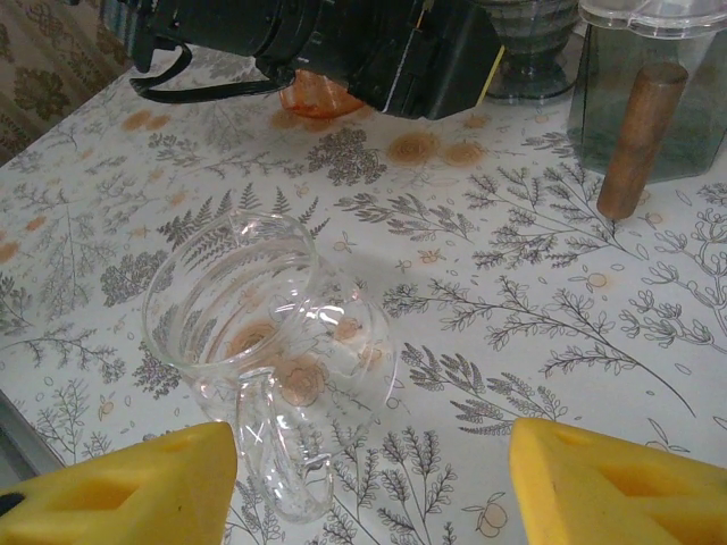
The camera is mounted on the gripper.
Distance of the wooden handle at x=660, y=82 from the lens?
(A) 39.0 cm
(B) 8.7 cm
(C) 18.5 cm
C
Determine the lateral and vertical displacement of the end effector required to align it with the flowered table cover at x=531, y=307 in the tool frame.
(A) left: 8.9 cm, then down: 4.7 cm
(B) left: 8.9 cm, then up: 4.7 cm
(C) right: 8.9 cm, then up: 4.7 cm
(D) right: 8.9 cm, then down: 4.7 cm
D
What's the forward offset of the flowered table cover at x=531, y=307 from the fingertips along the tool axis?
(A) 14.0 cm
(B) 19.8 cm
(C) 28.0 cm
A
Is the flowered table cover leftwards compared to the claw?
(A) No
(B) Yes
A
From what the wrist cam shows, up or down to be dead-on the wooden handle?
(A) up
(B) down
A
